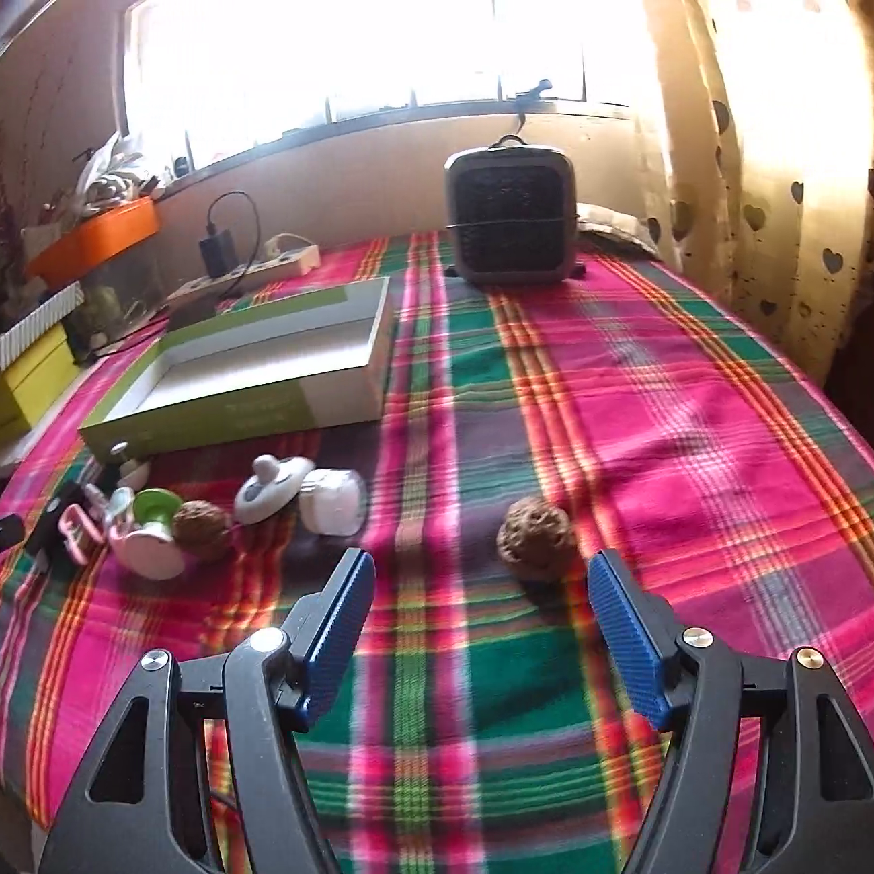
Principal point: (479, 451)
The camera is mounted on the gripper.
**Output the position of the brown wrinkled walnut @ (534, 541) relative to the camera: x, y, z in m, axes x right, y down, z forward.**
(0.019, 0.029, 0.133)

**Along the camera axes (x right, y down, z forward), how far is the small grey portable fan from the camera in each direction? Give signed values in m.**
(0.030, -0.216, 0.306)

